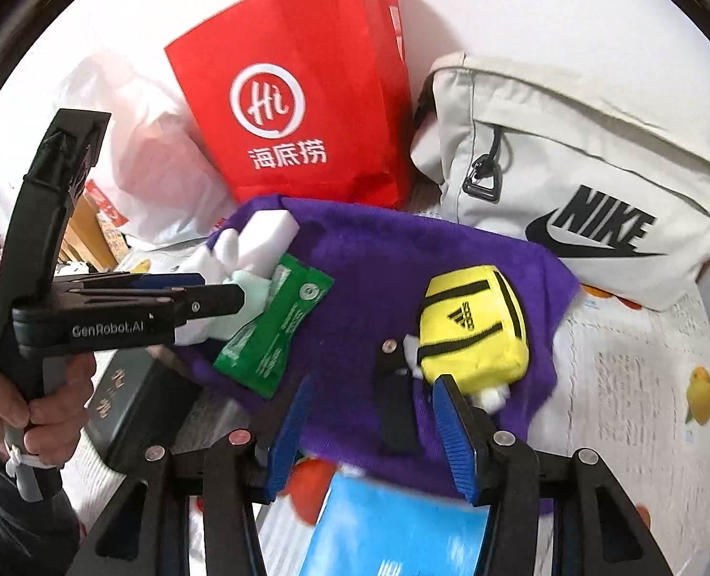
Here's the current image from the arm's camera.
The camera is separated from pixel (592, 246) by 0.184m.
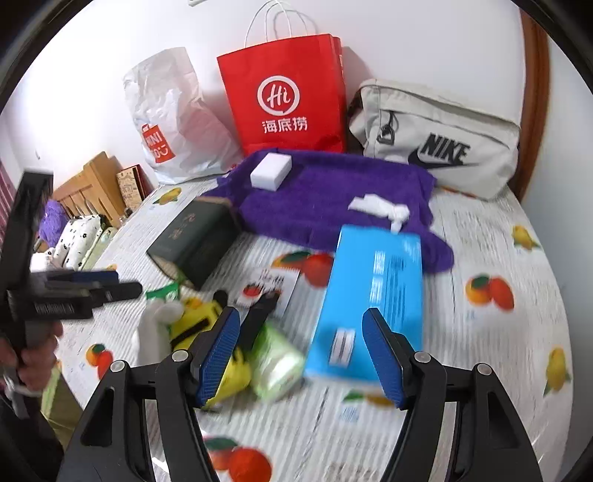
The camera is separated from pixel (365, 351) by 0.149m.
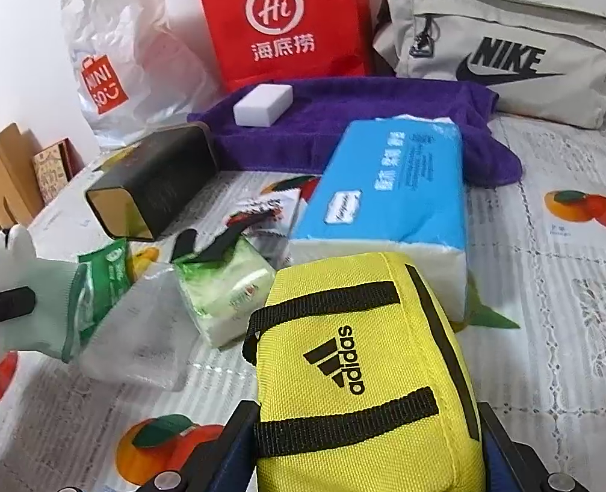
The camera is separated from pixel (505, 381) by 0.153m.
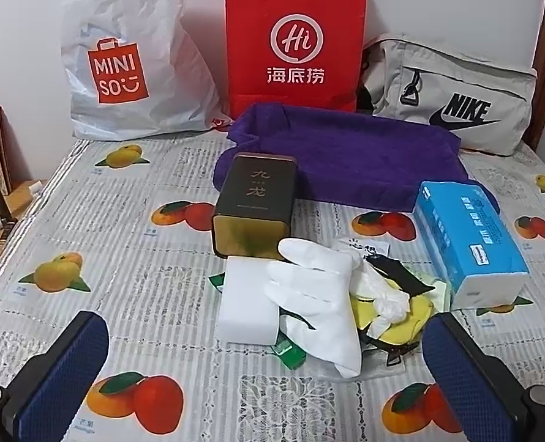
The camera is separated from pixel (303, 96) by 0.621m.
